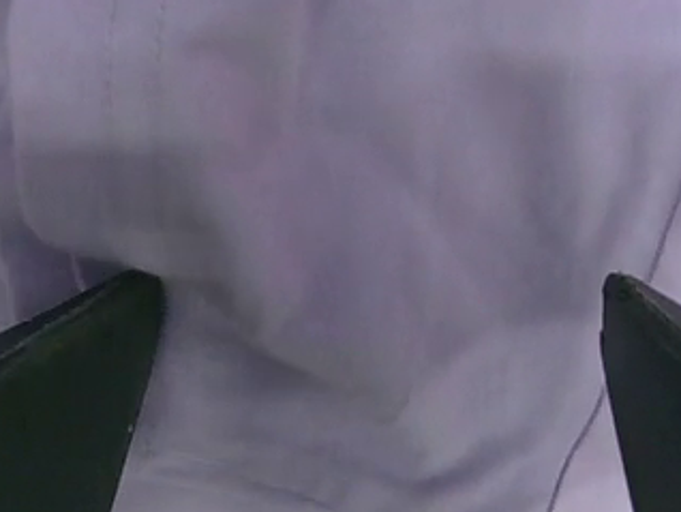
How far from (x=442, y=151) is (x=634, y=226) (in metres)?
0.05

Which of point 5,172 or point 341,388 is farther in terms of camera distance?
point 341,388

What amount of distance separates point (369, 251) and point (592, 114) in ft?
0.17

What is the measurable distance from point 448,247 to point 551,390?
0.148 ft

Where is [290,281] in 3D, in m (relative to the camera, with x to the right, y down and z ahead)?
(-0.009, 0.005, 0.158)

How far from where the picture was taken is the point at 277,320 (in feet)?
0.52

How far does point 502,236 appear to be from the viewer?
0.17 m

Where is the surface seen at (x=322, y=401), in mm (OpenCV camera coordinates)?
(-3, 29, 170)

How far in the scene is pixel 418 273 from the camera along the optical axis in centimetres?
16.9

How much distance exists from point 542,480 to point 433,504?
0.03 m

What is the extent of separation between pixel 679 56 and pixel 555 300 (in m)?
0.06

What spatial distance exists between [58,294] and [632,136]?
117 mm

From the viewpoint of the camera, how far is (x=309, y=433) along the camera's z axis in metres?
0.17

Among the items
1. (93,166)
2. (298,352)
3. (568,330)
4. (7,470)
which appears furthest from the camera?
(568,330)

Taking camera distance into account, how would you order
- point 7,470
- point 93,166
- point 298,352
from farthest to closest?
point 298,352, point 93,166, point 7,470

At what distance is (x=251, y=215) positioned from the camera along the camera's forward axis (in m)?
0.15

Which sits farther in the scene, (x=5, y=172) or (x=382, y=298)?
(x=382, y=298)

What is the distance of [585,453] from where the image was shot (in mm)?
199

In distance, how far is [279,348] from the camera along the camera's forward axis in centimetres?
16.2

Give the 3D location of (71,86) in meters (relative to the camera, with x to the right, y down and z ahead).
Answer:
(-0.043, -0.027, 0.135)

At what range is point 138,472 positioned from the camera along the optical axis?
16.7 cm

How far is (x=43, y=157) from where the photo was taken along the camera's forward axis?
0.14 meters

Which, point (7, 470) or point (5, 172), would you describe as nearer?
point (7, 470)
